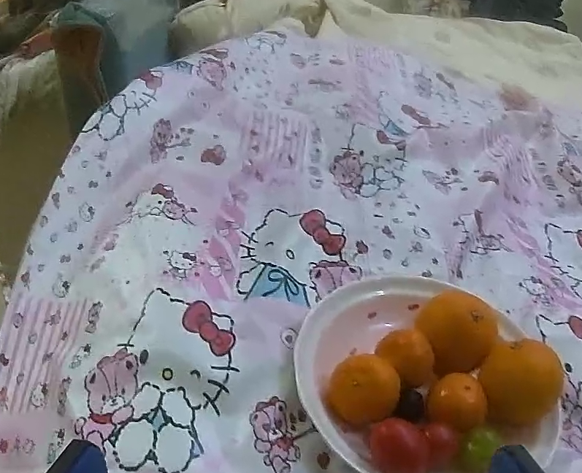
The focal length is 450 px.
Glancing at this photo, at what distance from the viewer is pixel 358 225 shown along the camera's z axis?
1.398 ft

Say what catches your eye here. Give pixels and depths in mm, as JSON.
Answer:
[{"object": "green grape", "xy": [480, 448], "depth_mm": 236}, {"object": "dark grape", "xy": [412, 404], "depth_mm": 268}, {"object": "cream duvet", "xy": [439, 32], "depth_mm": 1197}, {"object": "white plate", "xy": [352, 448], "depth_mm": 235}]

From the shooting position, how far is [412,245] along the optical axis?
402mm

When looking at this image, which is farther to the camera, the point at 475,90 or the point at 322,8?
the point at 322,8

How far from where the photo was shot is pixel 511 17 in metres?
1.303

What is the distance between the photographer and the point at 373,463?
22.6 cm

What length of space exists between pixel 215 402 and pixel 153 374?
0.045 metres

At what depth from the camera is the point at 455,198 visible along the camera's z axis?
0.478m

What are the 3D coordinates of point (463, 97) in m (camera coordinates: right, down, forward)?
(0.313, -0.268, 0.767)

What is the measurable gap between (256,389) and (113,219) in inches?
8.98

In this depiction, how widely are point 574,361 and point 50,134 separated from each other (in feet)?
2.560

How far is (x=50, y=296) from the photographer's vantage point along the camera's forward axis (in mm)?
343

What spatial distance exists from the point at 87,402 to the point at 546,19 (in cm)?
170.9

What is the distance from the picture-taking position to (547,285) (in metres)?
0.382

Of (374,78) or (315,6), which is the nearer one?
(374,78)

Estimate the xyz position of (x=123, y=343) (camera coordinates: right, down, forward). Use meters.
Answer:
(-0.115, 0.070, 0.286)

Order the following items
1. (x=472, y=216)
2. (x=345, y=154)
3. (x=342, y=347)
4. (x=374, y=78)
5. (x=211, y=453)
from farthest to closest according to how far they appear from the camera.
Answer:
(x=374, y=78), (x=345, y=154), (x=472, y=216), (x=342, y=347), (x=211, y=453)

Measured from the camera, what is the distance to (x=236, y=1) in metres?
0.855
